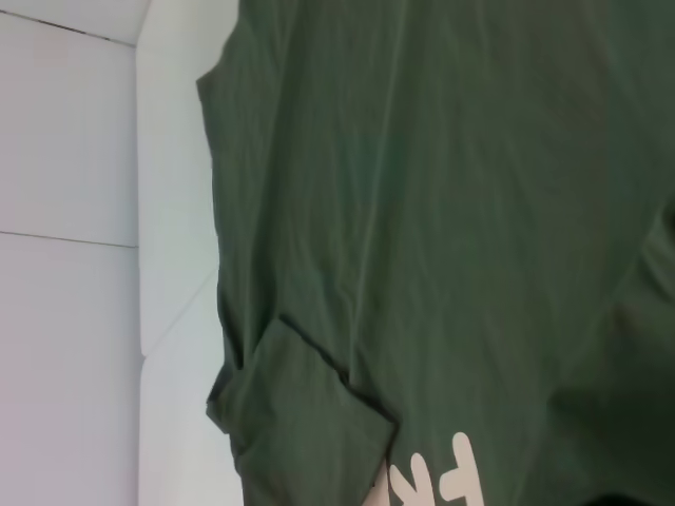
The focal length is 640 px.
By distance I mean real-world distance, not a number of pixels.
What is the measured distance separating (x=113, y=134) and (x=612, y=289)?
3.298ft

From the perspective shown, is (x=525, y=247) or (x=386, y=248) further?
(x=386, y=248)

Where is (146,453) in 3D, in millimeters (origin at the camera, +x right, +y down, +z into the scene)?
(-262, 263, 851)

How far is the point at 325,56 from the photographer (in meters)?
0.467

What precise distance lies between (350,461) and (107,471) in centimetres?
62.6

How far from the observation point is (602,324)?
0.239m

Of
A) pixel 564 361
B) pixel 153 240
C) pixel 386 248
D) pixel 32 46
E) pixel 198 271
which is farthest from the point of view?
pixel 32 46

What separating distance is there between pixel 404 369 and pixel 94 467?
0.681 m

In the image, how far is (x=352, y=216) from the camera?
1.346 ft

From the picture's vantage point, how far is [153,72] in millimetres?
1016

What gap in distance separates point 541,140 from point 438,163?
71 mm

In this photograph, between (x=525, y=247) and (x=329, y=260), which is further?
(x=329, y=260)

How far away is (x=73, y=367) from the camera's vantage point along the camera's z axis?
90.8 centimetres

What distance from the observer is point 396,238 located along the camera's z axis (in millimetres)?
363

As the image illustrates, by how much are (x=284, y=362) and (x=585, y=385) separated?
0.263 m

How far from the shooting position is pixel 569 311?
25.3 centimetres

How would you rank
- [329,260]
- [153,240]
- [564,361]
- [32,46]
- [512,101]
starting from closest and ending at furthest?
[564,361] → [512,101] → [329,260] → [153,240] → [32,46]

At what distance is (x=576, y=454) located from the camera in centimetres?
24.3

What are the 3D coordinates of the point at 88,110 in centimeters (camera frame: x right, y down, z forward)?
(-43.2, -24.5, 108.7)

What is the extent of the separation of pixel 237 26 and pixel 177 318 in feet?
1.136

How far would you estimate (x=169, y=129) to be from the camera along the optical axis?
89.7 cm

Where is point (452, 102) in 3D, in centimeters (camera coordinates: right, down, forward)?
(5.6, -7.9, 33.2)

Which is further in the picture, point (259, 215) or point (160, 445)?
point (160, 445)
